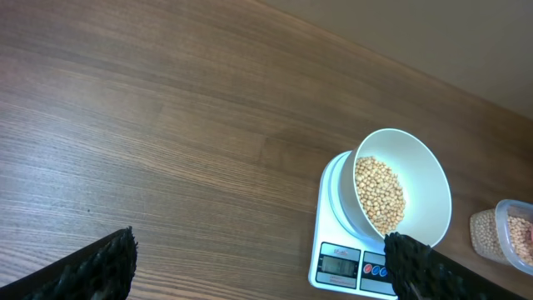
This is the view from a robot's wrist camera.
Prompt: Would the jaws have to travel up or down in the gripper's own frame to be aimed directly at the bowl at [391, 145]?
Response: down

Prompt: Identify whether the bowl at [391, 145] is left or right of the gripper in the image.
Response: right

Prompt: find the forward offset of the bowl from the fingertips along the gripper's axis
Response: about 304 millimetres

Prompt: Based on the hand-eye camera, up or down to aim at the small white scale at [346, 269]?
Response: down

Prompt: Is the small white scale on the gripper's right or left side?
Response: right

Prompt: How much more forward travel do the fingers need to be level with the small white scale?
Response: about 202 millimetres

